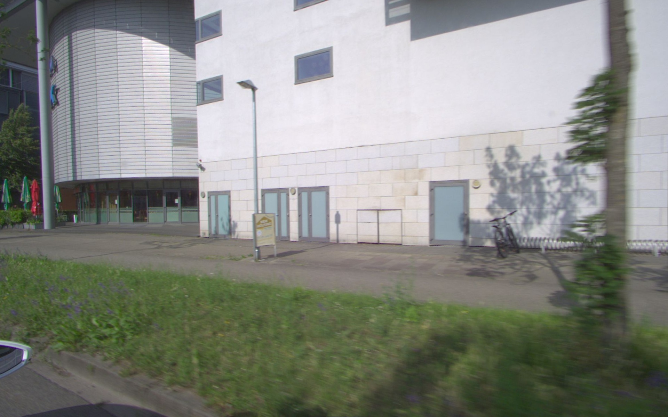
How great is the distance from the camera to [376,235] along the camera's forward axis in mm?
12624

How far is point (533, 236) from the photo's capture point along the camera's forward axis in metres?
10.4

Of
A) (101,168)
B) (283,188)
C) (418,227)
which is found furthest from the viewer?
(101,168)

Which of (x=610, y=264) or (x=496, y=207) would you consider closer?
(x=610, y=264)

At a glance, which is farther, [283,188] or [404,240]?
[283,188]

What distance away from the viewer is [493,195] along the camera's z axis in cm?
1083

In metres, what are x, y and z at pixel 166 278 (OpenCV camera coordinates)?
(-3.12, 1.13, 6.35)

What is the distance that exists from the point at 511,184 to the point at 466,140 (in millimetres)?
1956

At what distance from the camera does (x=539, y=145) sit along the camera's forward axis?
402 inches

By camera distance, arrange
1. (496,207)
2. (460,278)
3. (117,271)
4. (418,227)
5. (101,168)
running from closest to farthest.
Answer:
(460,278) → (117,271) → (496,207) → (418,227) → (101,168)

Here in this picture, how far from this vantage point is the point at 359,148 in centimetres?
1292

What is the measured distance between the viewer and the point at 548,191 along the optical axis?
10.2 m

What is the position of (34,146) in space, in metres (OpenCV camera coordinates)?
(-40.85, -9.05, 46.58)

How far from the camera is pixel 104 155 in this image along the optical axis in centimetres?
2479

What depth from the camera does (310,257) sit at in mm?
9877

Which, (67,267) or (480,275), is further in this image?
(67,267)

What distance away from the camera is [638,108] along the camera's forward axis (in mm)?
2592

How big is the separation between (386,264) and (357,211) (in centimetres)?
469

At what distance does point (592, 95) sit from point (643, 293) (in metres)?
4.48

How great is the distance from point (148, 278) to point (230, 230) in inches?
390

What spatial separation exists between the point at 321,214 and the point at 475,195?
578 cm

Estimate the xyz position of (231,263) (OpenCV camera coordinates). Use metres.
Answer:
(-2.76, 1.26, 9.18)

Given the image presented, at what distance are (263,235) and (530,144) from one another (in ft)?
27.5
